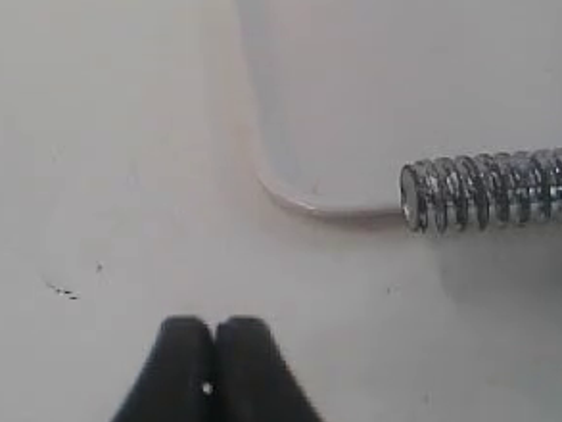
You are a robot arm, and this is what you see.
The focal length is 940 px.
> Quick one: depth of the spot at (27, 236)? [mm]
346 mm
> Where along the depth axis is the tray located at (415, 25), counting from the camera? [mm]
458 mm
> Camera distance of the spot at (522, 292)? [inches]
13.3 in
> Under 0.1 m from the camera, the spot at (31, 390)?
no
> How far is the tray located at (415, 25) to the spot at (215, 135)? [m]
0.126 m
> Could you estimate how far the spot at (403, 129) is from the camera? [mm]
397 mm
